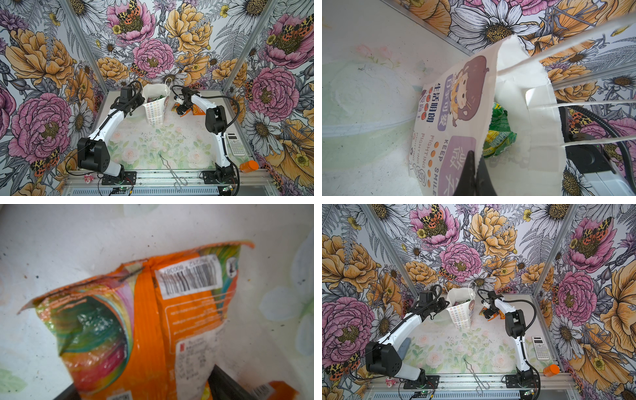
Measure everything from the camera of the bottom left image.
Q1. So how far is the table at <50, 238> from the spot at pixel <260, 359>?
A1. About 229 mm apart.

Q2. What is the distance between the camera and the table at <50, 238>?
A2. Its depth is about 92 mm.

Q3. What's the depth of the spot at pixel <30, 340> in this frame?
A3. About 108 mm from the camera.

Q4. Camera-to-spot at pixel <260, 359> range?
A4. It's 117 mm away.

Q5. Find the depth of the spot at pixel <219, 230>.
A5. 94 mm.

Q6. Is the spot at pixel <41, 233> in excess of 160 mm from the lens? Return a boolean.
A6. False

